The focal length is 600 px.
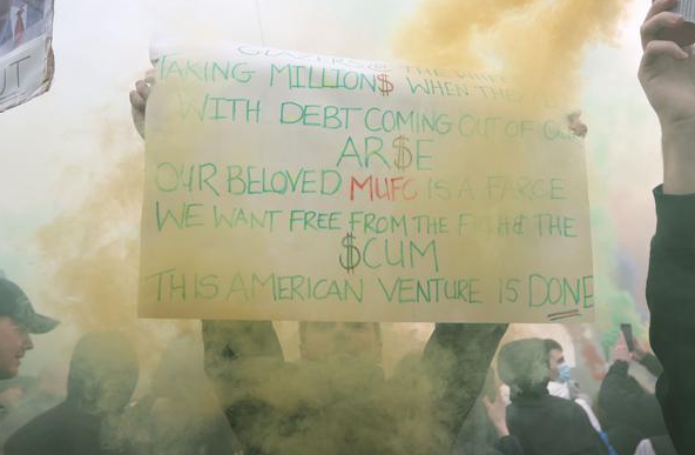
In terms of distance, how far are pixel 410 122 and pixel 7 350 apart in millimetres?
2127

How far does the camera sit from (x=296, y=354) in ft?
7.82

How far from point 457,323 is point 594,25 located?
3.54ft

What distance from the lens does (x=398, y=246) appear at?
1781mm

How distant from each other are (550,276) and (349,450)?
0.81 metres

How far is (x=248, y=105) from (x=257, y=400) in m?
0.87

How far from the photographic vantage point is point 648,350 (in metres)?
4.01

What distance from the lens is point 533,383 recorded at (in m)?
3.62

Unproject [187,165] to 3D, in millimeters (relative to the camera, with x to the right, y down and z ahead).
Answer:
(-456, -180, 1760)

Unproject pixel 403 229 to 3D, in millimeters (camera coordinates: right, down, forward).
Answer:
(169, 6, 1790)

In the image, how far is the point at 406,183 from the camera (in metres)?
1.82

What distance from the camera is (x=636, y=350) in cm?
401

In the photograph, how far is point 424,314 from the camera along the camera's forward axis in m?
1.75

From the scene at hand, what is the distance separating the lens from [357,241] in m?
1.78

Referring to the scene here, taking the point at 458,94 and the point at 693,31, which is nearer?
the point at 693,31

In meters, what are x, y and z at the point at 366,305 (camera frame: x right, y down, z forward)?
(0.06, 0.22, 1.75)

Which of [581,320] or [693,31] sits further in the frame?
[581,320]

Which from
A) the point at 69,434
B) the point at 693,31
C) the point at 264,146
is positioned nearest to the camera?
the point at 693,31

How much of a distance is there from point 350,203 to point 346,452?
2.41 feet

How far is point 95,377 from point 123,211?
2.53 feet

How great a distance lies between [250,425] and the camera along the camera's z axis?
1.77m

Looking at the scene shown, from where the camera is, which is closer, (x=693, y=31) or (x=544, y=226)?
(x=693, y=31)

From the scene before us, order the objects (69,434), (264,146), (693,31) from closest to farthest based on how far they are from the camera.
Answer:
(693,31)
(264,146)
(69,434)
